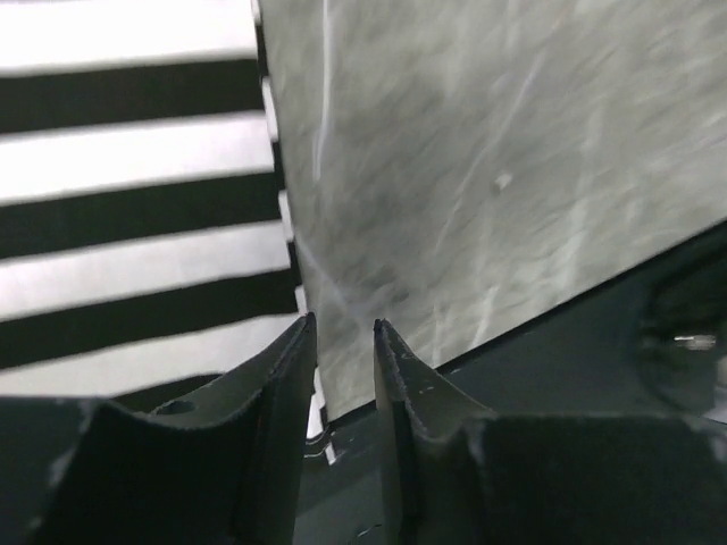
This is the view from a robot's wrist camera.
Compared with the fingertips, the striped cloth at (150,273) sits off to the side by 7.1 centimeters to the left.
Along the gripper's pointing direction, the striped cloth at (150,273) lies ahead of the fingertips by 2.1 centimeters.
